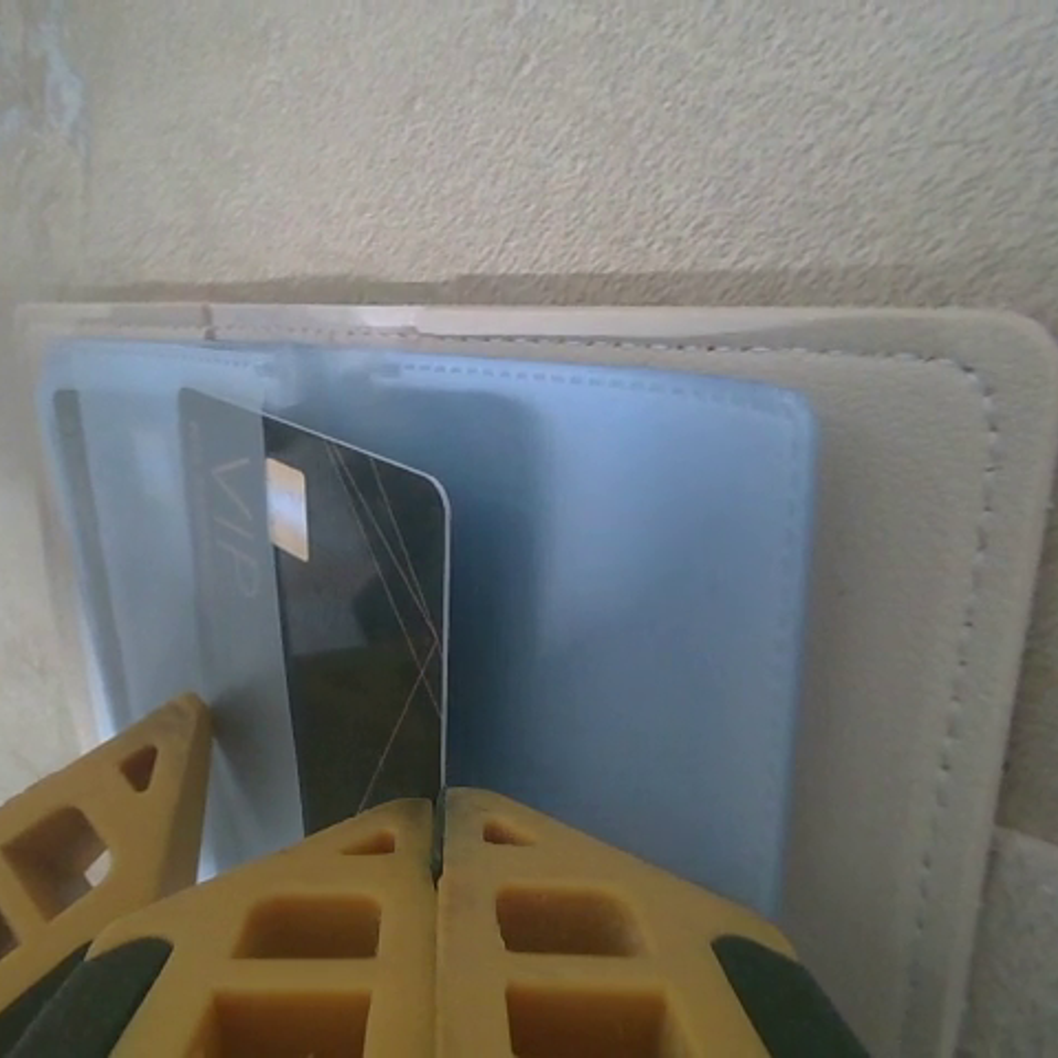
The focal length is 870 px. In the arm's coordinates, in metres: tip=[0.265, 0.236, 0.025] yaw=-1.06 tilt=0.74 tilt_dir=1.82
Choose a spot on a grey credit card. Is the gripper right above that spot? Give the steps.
Grey credit card: at (318, 534)
Where the gripper would land: (516, 786)
Gap right in the picture ~ -0.024 m
Gap up in the picture ~ 0.028 m
Picture right, in the arm's axes = (cos(yaw), sin(yaw)) = (cos(-1.06), sin(-1.06)) = (0.489, -0.872)
Picture up, in the arm's axes = (-sin(yaw), cos(yaw)) = (0.872, 0.489)
Move = gap right * picture right + gap up * picture up = -0.024 * (0.489, -0.872) + 0.028 * (0.872, 0.489) = (0.013, 0.035) m
Goal = tip + move = (0.265, 0.236) + (0.013, 0.035) = (0.278, 0.271) m
Length of the move = sqrt(0.013**2 + 0.035**2) = 0.037 m
Lined up (within 0.02 m)? 0.037 >= 0.02, so no
